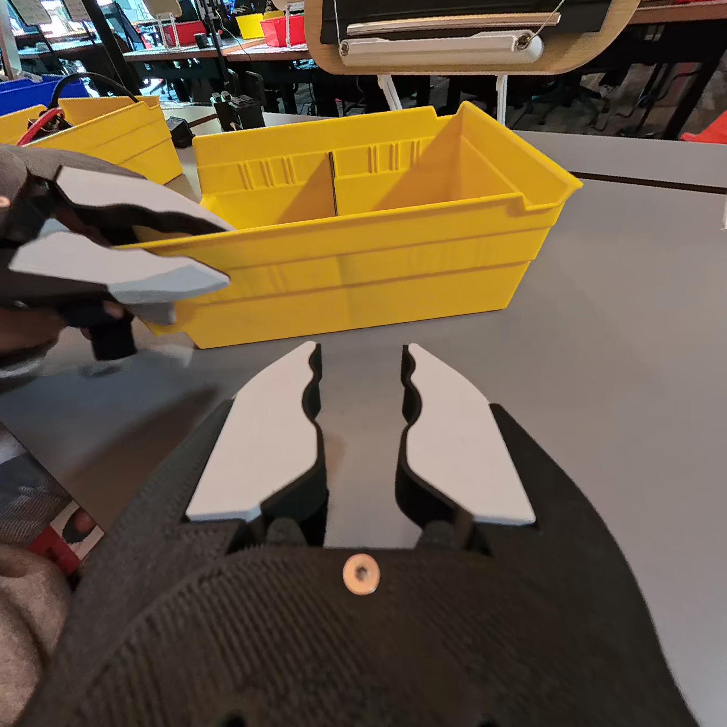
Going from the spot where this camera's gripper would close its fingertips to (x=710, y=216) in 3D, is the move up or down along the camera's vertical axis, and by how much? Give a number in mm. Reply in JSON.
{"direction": "up", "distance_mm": 150}

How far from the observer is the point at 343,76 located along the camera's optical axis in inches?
66.03

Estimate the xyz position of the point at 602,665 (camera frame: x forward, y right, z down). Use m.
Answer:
(0.042, 0.033, 0.041)

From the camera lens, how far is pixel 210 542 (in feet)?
0.190

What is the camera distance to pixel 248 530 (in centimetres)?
6.3

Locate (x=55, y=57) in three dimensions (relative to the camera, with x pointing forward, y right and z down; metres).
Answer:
(2.702, -2.732, -2.709)

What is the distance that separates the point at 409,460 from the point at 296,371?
0.171 feet

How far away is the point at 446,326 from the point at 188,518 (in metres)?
0.230

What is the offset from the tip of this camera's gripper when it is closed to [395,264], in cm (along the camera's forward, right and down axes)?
(6.1, 2.2, -6.0)

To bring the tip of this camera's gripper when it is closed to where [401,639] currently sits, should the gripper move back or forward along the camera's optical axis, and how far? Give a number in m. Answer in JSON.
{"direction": "back", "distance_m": 0.102}

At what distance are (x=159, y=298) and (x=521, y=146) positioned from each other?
10.24 inches

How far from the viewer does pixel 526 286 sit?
0.280 meters

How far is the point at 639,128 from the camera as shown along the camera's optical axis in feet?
7.678

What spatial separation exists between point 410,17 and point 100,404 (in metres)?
0.463

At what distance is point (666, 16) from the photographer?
3.230ft

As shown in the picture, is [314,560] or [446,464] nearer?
[314,560]

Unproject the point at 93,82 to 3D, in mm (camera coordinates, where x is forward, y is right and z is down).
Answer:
(2926, -2592, -2697)

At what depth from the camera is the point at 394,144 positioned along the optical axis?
31.9 cm

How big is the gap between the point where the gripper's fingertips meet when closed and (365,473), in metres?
0.083

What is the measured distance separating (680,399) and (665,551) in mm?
102

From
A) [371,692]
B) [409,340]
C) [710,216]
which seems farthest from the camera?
[710,216]

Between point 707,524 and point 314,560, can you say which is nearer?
point 314,560

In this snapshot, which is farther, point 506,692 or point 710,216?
point 710,216

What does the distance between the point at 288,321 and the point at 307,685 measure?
8.67 inches

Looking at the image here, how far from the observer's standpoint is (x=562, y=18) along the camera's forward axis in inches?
10.37

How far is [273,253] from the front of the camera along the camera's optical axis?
188mm

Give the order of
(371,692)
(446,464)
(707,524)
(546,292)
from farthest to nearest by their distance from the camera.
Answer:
(546,292) > (707,524) > (446,464) > (371,692)
